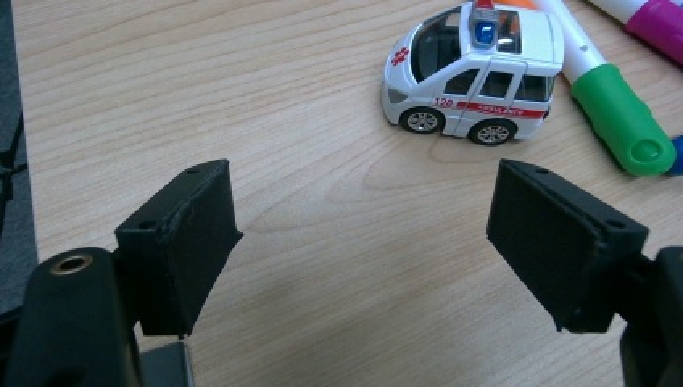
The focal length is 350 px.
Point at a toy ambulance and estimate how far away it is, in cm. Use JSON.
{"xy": [472, 68], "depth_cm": 11.8}
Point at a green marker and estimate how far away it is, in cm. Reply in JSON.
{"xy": [632, 133], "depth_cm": 13.4}
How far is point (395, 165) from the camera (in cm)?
14.1
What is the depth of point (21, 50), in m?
0.16
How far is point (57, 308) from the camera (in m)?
0.06
